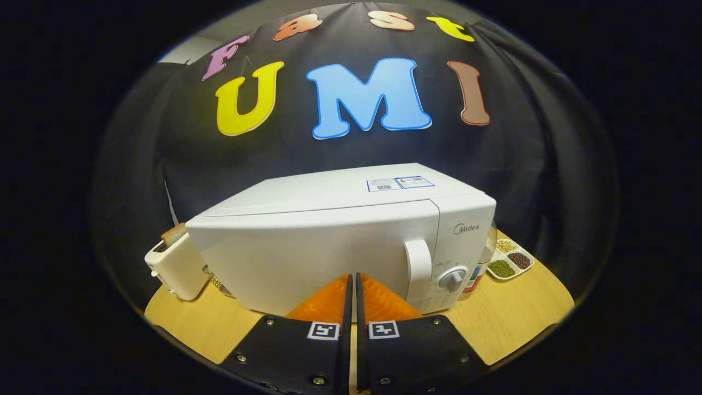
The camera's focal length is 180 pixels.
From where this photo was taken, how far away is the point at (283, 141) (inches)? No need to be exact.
20
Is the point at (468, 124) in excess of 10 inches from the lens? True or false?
true
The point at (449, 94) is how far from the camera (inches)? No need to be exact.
16
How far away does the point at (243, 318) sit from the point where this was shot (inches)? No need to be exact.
10
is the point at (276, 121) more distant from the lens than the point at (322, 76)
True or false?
true
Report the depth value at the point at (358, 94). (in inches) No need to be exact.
17
